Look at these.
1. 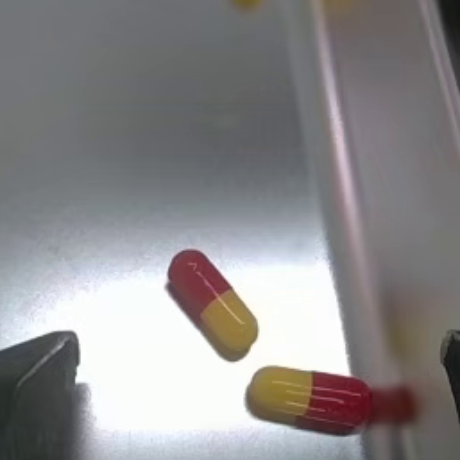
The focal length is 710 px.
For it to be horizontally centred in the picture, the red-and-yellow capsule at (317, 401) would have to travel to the left.
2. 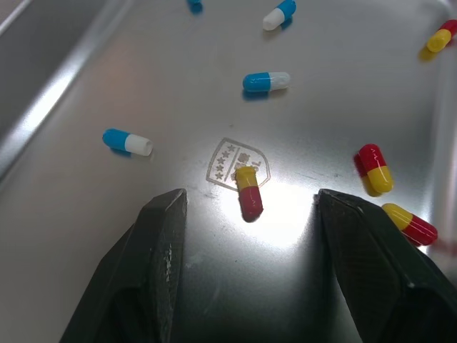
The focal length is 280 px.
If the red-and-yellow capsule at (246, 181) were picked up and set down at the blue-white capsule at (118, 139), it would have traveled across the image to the left.
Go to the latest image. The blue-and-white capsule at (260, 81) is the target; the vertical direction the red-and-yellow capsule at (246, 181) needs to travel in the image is up.
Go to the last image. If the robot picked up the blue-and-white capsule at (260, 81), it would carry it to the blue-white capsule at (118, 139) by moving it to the left in the frame.
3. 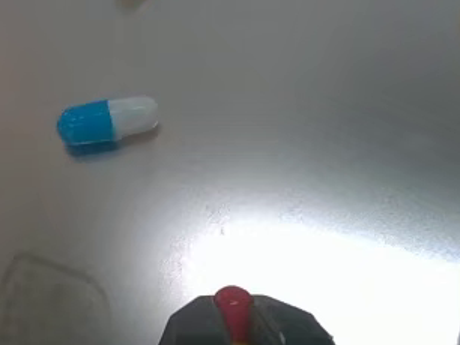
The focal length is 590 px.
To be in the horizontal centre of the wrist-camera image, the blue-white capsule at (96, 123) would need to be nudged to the right.
